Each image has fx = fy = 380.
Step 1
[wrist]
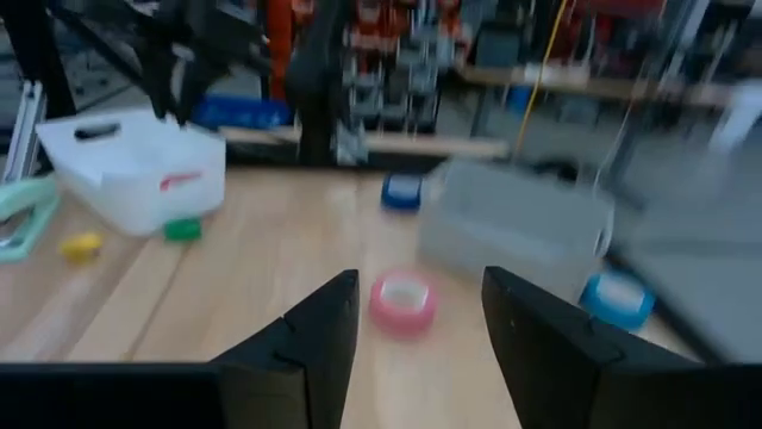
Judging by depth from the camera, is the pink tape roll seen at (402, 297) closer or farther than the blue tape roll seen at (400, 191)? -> Closer.
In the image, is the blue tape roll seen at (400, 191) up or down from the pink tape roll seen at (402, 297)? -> Up.
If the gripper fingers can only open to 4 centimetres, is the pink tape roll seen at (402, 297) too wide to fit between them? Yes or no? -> Yes.
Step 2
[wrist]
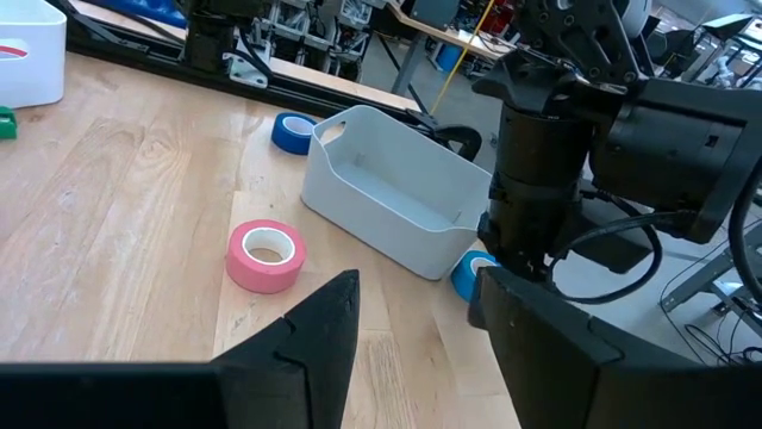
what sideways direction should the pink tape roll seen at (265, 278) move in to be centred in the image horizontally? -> Right.
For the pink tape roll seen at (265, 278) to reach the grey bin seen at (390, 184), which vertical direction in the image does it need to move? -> Up.
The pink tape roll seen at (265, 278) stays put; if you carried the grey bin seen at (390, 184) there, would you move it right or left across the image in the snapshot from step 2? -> Left.
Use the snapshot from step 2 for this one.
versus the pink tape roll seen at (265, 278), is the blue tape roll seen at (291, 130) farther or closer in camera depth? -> Farther.
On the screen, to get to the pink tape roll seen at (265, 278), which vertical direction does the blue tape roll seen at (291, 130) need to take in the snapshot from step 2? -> Down.
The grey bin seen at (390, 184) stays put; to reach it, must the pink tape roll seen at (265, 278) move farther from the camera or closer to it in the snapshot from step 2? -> Farther.
